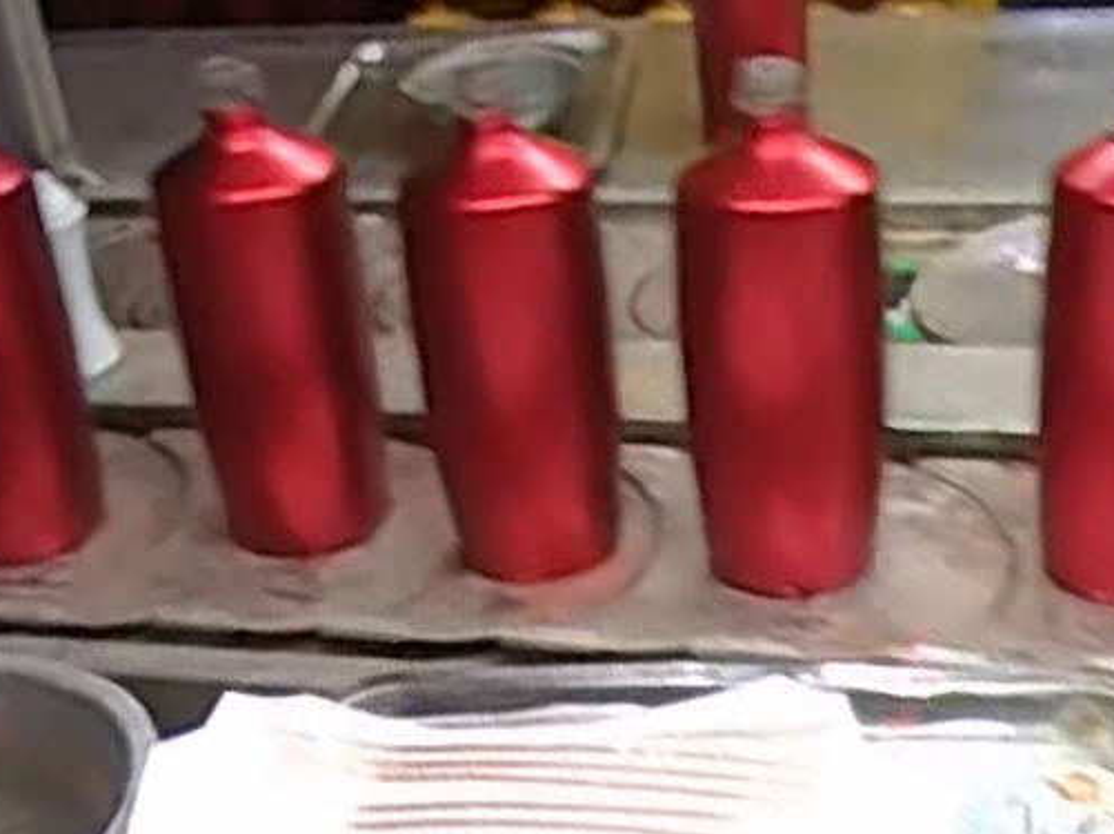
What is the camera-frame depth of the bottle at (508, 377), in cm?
73.0
